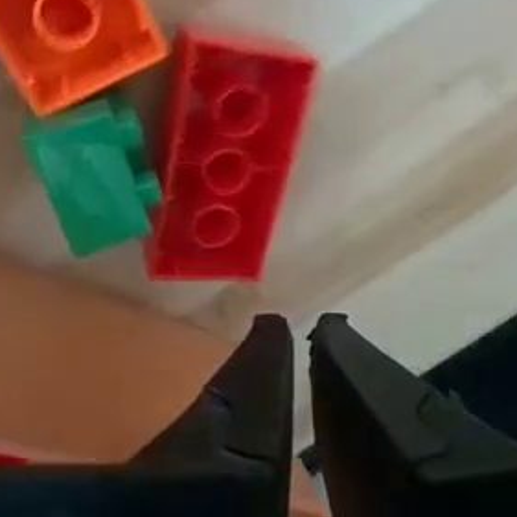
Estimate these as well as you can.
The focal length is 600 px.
The wider of the red block at (240, 94) and the green brick at (85, 144) in real life is the red block.
Moving the green brick at (85, 144) over to the red block at (240, 94) requires a horizontal shift in the frame to the right.
